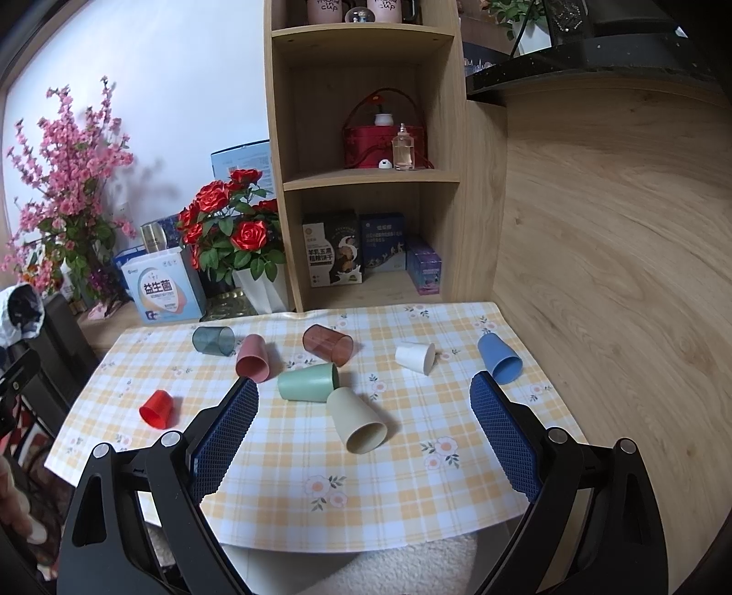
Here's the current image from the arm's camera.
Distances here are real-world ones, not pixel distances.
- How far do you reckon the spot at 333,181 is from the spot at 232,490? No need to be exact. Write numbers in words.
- sixty-three centimetres
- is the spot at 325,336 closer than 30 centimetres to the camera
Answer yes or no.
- no
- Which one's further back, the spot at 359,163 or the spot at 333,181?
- the spot at 359,163
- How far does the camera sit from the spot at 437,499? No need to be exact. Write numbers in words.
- thirty-three centimetres
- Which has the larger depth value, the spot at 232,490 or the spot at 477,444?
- the spot at 477,444
